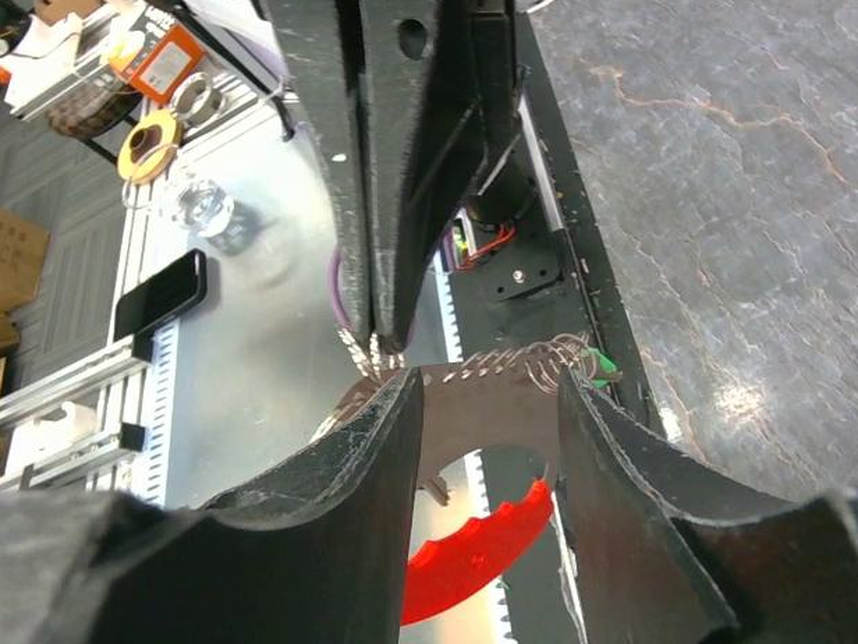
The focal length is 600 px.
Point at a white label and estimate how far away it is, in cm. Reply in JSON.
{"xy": [169, 62], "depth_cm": 89.2}
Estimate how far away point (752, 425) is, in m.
0.41
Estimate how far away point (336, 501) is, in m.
0.07
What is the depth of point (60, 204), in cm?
272.0
